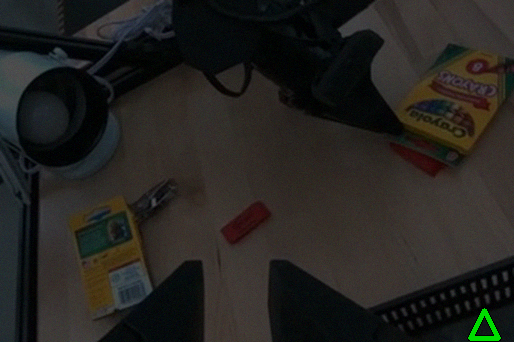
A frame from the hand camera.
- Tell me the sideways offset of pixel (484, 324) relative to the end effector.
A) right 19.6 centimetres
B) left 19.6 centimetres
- A)
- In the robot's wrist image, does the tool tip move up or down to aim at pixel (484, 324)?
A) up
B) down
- B)
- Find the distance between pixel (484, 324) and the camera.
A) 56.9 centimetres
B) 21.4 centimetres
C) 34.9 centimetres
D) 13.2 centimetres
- C)
